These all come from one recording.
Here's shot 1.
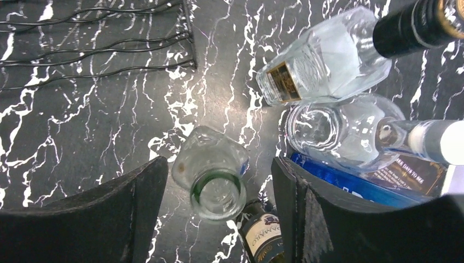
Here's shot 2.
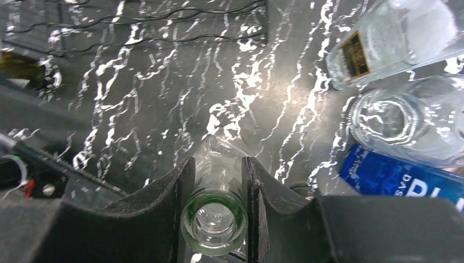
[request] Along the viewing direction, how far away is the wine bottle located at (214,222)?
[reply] 10.6 centimetres.
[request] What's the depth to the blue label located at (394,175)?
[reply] 23.8 centimetres.
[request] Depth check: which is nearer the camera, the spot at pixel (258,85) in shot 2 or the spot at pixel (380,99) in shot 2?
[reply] The spot at pixel (380,99) in shot 2.
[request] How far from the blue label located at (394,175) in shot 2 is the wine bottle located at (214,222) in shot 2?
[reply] 21.7 centimetres.
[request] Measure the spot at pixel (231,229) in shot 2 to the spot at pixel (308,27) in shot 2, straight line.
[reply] 35.0 centimetres.
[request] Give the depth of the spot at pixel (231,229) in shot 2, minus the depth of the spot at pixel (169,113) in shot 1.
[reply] -25.8 centimetres.
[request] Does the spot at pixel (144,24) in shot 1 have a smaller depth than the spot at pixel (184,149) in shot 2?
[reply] Yep.
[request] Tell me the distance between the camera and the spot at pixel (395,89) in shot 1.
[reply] 41.6 centimetres.
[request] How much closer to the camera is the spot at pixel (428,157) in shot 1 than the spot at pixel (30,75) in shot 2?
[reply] 21.9 centimetres.
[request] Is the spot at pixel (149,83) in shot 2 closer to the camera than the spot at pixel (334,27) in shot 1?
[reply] Nope.
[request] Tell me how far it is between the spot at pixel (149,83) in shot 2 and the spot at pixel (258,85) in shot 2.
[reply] 18.5 centimetres.
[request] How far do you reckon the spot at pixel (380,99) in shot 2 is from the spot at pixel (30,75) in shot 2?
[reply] 55.7 centimetres.
